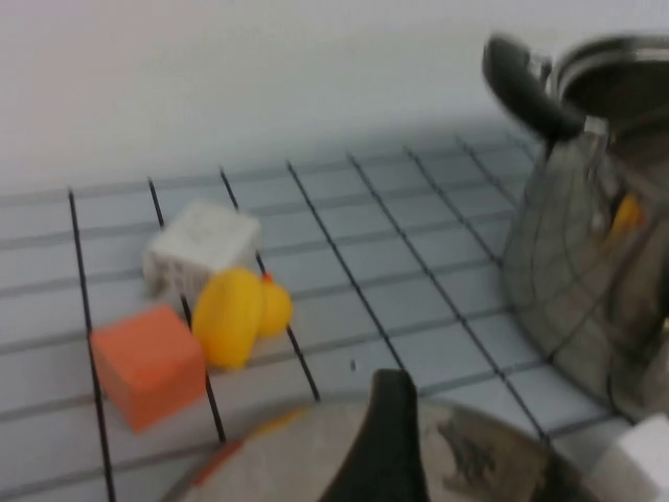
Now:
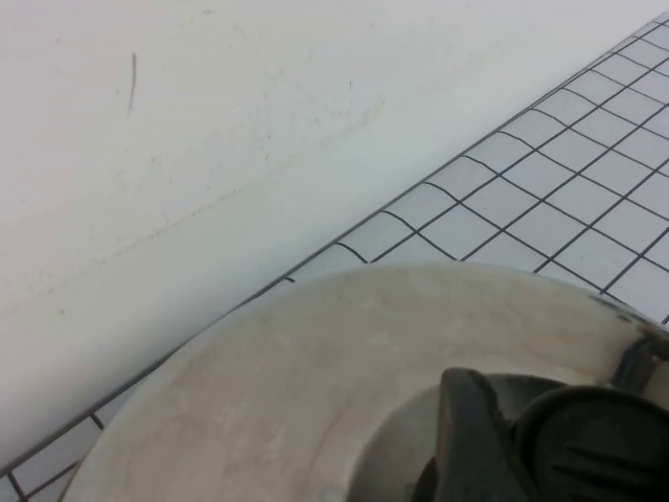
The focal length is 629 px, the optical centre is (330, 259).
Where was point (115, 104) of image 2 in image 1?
out of view
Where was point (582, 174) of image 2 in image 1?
out of view
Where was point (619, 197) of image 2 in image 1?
out of view
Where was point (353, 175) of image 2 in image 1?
out of view
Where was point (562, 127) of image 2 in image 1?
out of view
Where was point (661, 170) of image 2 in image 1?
out of view
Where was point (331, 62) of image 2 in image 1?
out of view
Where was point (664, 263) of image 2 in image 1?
out of view
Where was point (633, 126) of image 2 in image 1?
out of view
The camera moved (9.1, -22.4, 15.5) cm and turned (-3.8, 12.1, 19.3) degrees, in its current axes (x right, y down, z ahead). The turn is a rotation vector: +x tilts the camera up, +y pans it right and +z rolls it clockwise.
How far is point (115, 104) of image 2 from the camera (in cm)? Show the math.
Same point in image 1: out of view, so can't triangulate
Depth ≈ 28.9 cm
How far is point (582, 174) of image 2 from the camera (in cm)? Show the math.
Same point in image 1: out of view, so can't triangulate
Depth ≈ 51.3 cm
